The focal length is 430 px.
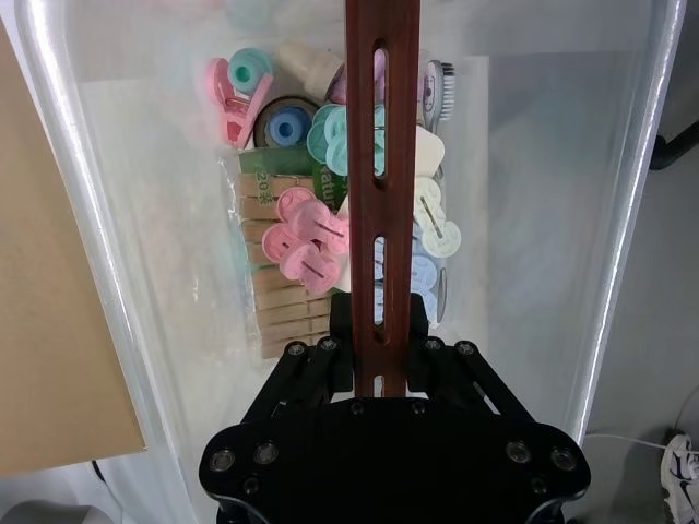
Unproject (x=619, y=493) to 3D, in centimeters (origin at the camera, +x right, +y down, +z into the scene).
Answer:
(85.5, 72.6, 133.0)

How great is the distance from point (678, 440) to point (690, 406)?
106 mm

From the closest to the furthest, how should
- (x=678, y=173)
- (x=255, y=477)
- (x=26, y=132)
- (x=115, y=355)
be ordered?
(x=255, y=477) < (x=26, y=132) < (x=115, y=355) < (x=678, y=173)

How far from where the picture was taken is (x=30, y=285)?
0.355 meters

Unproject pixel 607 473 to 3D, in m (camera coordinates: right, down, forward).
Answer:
(0.790, 0.640, 1.286)

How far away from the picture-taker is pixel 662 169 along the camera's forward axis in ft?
2.974

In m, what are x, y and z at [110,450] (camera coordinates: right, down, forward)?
(-0.234, 0.187, 0.421)

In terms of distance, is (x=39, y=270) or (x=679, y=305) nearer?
(x=39, y=270)

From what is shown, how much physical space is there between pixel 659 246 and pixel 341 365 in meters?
1.112

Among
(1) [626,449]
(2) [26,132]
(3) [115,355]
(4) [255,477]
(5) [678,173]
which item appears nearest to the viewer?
(4) [255,477]

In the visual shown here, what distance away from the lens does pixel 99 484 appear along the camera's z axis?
60.4cm

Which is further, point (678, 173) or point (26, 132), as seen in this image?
point (678, 173)

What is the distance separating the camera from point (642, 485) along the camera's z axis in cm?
132.7

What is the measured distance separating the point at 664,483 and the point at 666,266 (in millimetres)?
661

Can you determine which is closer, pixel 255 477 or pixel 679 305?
pixel 255 477

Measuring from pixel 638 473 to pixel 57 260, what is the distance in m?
1.618

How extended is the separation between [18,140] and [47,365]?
0.197 m

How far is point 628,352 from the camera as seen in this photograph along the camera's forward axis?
1.110m

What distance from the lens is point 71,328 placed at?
372mm

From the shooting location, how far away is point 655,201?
939 mm

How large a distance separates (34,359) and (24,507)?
22.0 cm

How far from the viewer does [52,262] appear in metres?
0.350

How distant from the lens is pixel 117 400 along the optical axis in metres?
0.402
